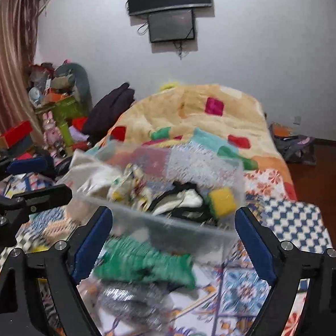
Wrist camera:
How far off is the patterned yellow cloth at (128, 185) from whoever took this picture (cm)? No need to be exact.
24 centimetres
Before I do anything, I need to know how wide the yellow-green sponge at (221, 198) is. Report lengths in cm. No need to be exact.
3 centimetres
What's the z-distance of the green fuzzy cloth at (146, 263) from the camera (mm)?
162 millimetres
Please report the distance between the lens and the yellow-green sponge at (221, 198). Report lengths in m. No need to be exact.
0.20 metres
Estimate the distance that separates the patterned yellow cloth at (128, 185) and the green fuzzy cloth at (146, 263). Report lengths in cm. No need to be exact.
11 centimetres
